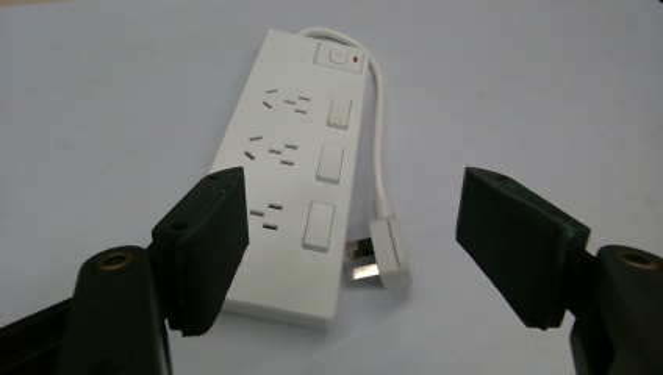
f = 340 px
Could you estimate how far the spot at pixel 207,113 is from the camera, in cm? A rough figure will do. Its depth is about 25 cm.
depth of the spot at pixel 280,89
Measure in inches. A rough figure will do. 9 in from the camera.
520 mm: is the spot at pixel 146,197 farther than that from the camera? no
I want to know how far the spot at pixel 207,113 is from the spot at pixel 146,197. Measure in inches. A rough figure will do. ~3 in
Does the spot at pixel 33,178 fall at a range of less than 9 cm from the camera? no
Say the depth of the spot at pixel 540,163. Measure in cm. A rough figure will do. I'd estimate 27 cm.
